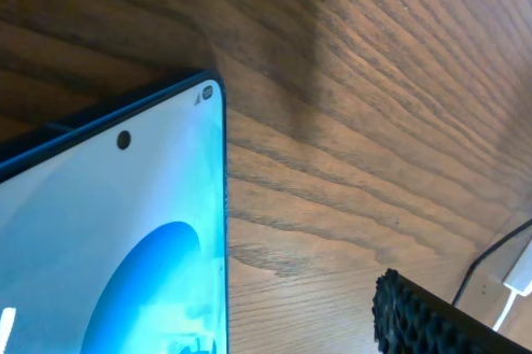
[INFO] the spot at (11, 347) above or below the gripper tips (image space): below
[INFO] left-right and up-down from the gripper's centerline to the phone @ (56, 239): left by 3.2 centimetres / up by 3.1 centimetres
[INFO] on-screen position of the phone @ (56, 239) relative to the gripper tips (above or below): above
